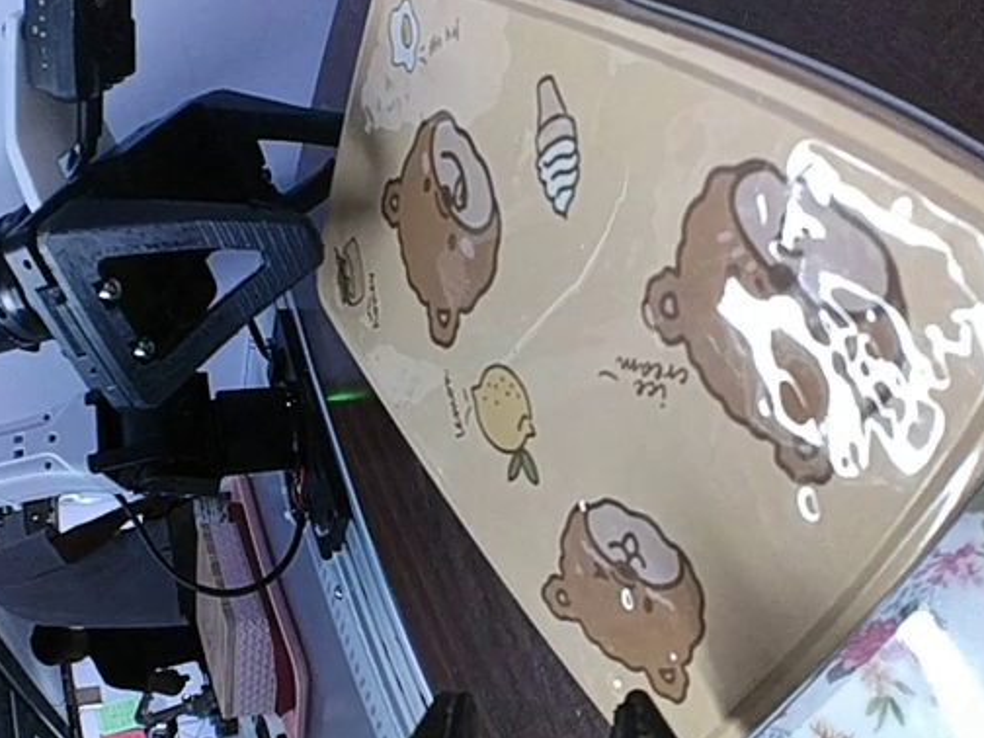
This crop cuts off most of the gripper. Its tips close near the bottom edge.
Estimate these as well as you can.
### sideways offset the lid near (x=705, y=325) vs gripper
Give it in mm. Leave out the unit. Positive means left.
-23

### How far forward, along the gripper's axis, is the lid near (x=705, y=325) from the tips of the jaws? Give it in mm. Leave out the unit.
24

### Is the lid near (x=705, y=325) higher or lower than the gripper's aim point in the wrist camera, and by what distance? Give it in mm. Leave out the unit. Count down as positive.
-55

